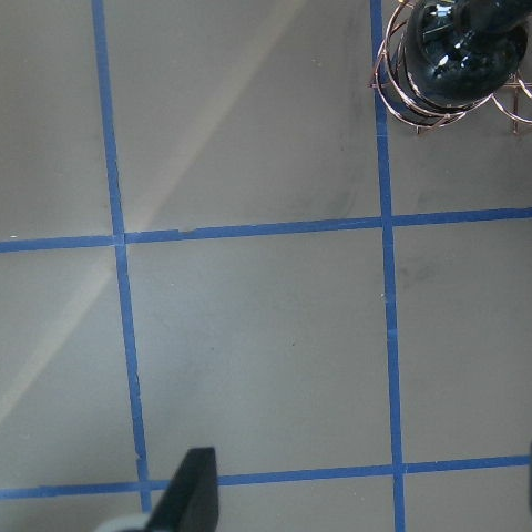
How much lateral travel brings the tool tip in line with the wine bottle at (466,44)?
right: 0.061 meters
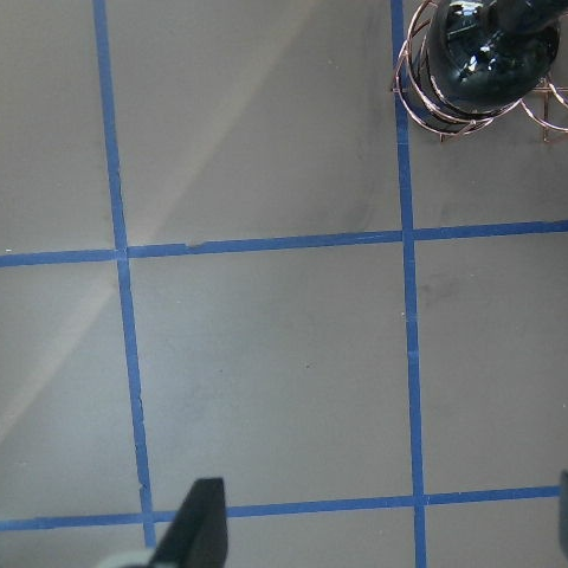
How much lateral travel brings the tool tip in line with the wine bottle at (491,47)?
right: 0.061 meters
